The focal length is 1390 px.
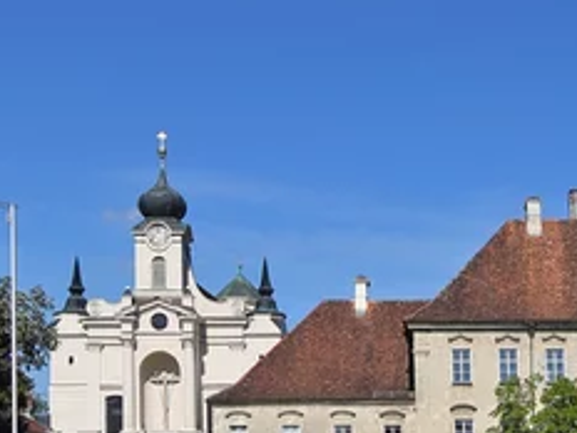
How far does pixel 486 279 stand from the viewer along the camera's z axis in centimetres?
5772

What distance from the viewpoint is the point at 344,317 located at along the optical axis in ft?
214

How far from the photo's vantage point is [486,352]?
56443mm

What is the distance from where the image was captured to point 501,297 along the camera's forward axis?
187ft

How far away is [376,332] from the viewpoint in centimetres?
6427

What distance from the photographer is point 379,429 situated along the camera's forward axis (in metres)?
60.4

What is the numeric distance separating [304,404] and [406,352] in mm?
5441

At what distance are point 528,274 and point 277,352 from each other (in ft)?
41.6

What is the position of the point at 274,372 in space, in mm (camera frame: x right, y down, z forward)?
(-610, 6998, 62663)

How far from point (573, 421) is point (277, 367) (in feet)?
75.1

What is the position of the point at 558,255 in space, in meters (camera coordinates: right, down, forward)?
(11.48, 1.62, 58.47)

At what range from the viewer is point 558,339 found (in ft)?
184

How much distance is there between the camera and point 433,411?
5639cm

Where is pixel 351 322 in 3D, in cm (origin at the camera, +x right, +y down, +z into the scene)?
(296, 493, 6485)

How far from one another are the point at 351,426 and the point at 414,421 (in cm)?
275

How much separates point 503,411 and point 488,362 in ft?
35.9

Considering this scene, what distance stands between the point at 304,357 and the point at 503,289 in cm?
1062

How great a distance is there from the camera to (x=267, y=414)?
61.3 meters
